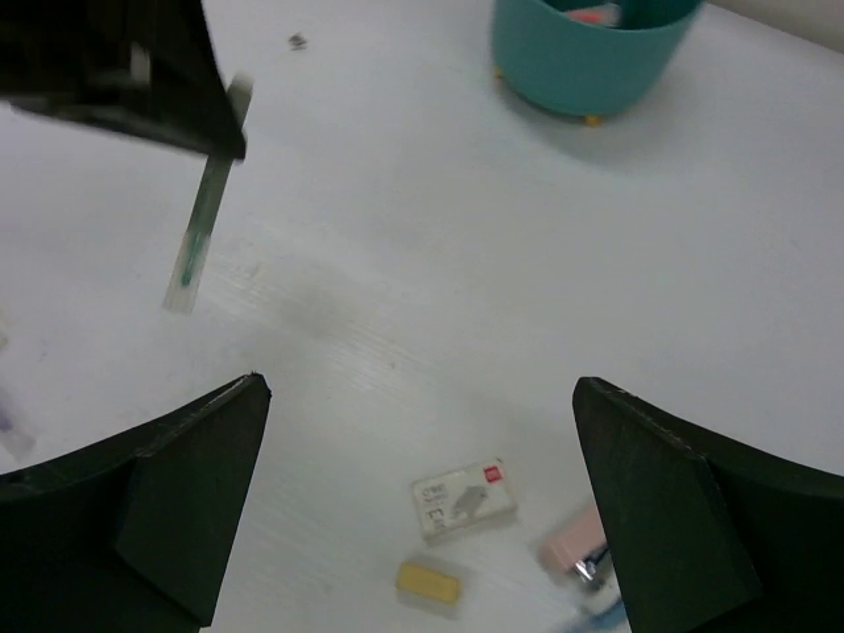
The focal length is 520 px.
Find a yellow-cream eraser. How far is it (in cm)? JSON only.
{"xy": [430, 583], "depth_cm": 26.6}
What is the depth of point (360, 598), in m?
0.28
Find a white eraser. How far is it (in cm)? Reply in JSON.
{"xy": [462, 499], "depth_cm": 28.6}
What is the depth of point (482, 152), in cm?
40.7
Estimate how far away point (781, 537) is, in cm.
6.3
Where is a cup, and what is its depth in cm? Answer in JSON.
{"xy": [594, 60], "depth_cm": 35.8}
